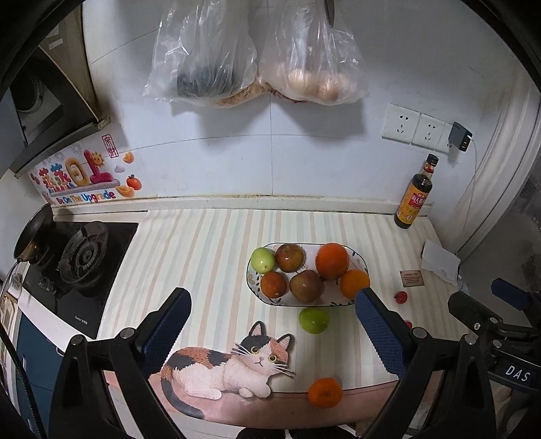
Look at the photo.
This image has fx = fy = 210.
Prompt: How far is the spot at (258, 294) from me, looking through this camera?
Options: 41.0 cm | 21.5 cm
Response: 41.0 cm

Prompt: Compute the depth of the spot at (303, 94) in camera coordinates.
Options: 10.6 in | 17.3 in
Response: 10.6 in

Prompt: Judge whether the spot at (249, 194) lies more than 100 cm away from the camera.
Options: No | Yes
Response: No

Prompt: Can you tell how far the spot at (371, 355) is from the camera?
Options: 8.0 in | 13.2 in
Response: 13.2 in

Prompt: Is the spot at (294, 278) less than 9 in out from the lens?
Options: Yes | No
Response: No

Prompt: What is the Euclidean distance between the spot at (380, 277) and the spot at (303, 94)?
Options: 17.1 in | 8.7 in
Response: 17.1 in

